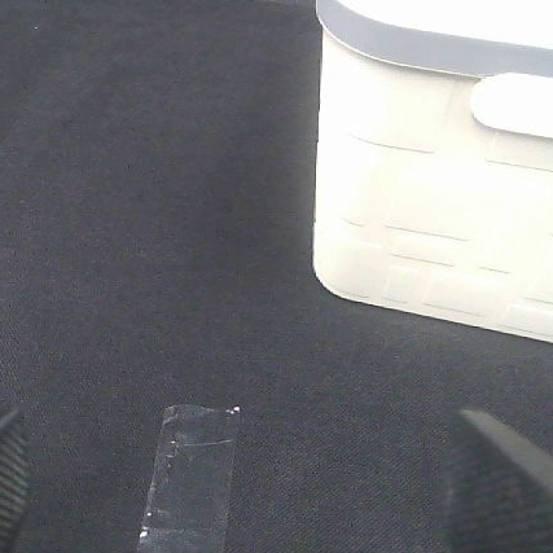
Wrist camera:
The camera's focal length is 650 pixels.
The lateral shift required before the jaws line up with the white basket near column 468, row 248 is 0.131 meters right.
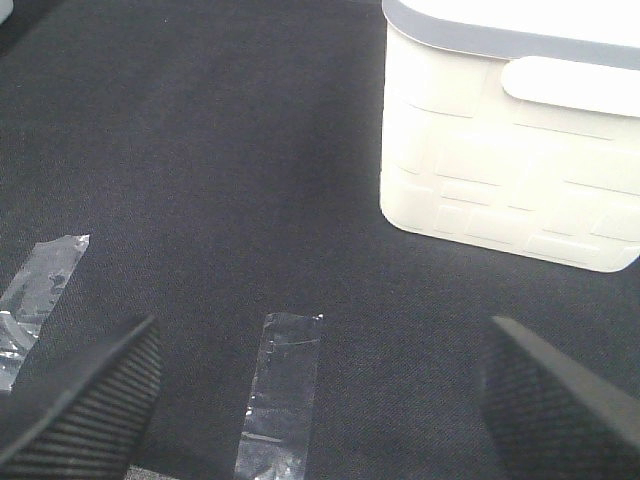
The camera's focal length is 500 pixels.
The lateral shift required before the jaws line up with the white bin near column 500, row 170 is 0.126 meters right.
